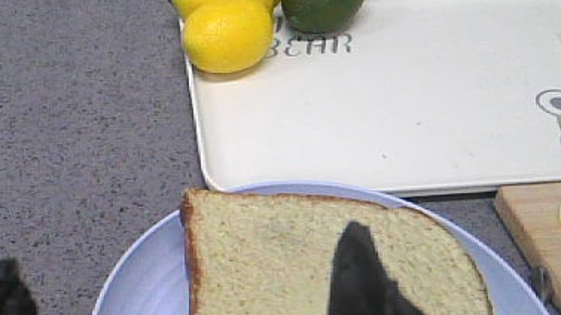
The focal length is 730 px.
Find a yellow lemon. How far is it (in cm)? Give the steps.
Position in the image: (228, 34)
Edge pixels: (183, 34), (273, 34)
Size in the image = 273 - 183 = 90 px
Real size ≈ 6.8 cm
Depth = focal length · real size / size in the image = 730 · 6.8 / 90 = 55.2 cm
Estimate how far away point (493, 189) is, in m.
0.459
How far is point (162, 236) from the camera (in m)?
0.402
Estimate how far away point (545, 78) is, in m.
0.565
